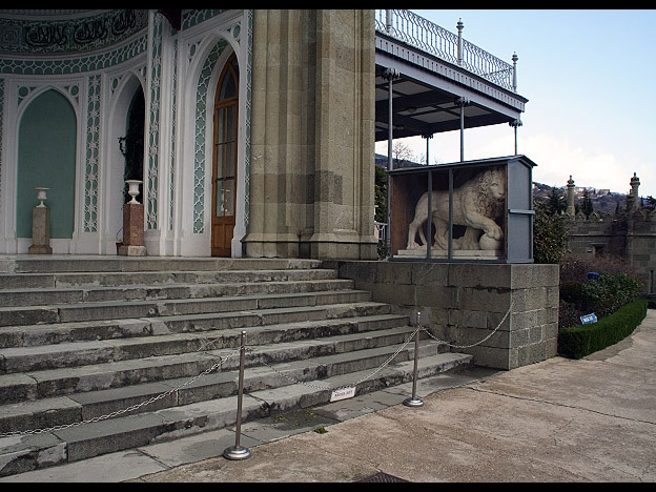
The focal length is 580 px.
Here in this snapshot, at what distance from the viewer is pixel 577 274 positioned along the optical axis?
16.1 m

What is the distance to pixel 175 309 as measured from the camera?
623 centimetres

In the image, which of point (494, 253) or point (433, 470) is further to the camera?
point (494, 253)

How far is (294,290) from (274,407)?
321cm

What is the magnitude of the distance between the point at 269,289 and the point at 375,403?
2722 mm

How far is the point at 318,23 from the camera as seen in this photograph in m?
9.85

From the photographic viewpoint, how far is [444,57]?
16958mm

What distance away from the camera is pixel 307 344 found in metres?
6.31

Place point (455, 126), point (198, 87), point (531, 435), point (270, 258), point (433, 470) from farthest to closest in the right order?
point (455, 126) > point (198, 87) > point (270, 258) > point (531, 435) > point (433, 470)

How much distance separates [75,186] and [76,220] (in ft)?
2.56

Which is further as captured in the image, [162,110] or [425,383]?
[162,110]

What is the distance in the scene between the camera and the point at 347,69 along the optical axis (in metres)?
10.2

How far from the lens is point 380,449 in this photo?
423cm

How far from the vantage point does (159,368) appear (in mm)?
4925

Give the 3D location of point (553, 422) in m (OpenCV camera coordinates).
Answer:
(1.99, 1.55, 5.13)

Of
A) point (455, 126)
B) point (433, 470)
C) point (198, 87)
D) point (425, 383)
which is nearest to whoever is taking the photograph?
point (433, 470)

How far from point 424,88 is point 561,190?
120 feet

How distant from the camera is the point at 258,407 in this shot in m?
4.79

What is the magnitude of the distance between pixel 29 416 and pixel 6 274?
8.47 feet

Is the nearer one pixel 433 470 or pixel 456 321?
pixel 433 470

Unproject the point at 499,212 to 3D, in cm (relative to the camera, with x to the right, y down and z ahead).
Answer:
(231, -45, 783)

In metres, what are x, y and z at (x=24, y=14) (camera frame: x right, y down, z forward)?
(-6.98, -5.34, 13.23)

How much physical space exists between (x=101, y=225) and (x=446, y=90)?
1027 cm
